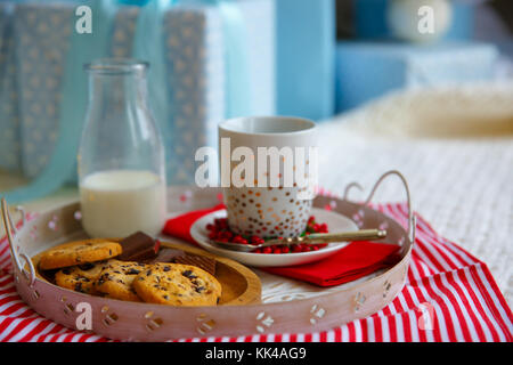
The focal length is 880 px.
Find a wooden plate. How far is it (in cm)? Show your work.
Pixel: (226, 274)
Opposite edges: (34, 256), (260, 283)
Size in the image = √((260 − 34)² + (283 − 256)²) = 228 px
Physical size ≈ 18.5 cm
Depth = focal length × physical size ÷ size in the image = 880 × 18.5 ÷ 228 = 71.4 cm
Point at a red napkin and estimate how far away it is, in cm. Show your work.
Pixel: (314, 270)
Opposite edges: (163, 229), (396, 261)
Size in the image = √((396 − 163)² + (261 − 229)²) = 235 px
Physical size ≈ 20.4 cm
Depth = focal length × physical size ÷ size in the image = 880 × 20.4 ÷ 235 = 76.4 cm
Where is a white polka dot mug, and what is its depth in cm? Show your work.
Pixel: (268, 173)
Opposite edges: (267, 116), (269, 236)
Size in the image = √((269 − 267)² + (236 − 116)²) = 120 px
Physical size ≈ 10.4 cm
Depth = focal length × physical size ÷ size in the image = 880 × 10.4 ÷ 120 = 76.3 cm
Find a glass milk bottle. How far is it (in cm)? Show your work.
Pixel: (121, 153)
Opposite edges: (116, 59), (125, 235)
Size in the image = √((125 − 116)² + (235 − 59)²) = 176 px
Physical size ≈ 17.1 cm
Depth = focal length × physical size ÷ size in the image = 880 × 17.1 ÷ 176 = 85.5 cm
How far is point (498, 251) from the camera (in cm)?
88.0
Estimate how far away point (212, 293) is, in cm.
68.8
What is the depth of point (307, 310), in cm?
66.1
